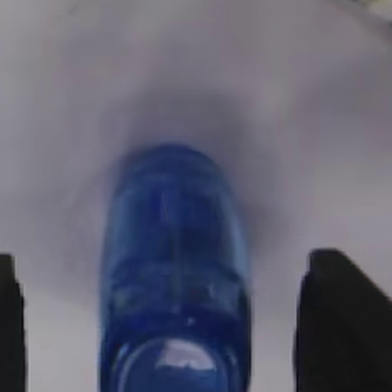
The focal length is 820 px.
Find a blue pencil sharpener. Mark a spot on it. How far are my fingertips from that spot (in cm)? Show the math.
Where the fingertips would meet: at (155, 276), depth ≈ 12.1 cm
Blue pencil sharpener: at (173, 297), depth ≈ 9.9 cm
Forward = object depth - fingertip depth = 9.9 - 12.1 = -2.2 cm
Right of the fingertips ≈ 0.2 cm
Down from the fingertips ≈ -0.2 cm
Distance = sqrt(forward^2 + right^2 + down^2) = sqrt((-2.2)^2 + 0.2^2 + (-0.2)^2) = 2.2 cm
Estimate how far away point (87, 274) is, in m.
0.139
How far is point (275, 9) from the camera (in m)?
0.117
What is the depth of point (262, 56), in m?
0.120
